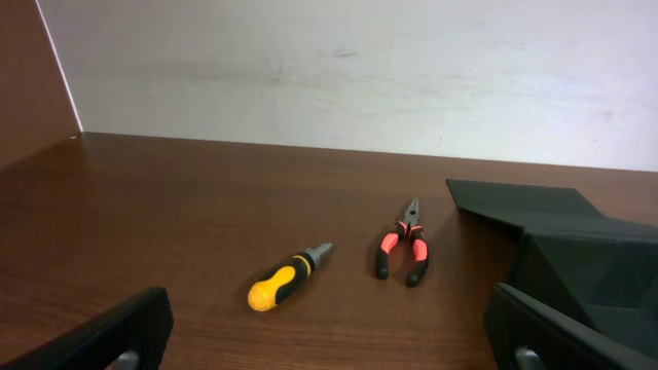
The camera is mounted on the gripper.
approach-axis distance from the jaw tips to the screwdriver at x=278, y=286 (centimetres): 15.0
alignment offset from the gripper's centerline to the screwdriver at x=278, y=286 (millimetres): left: 44, down: 133
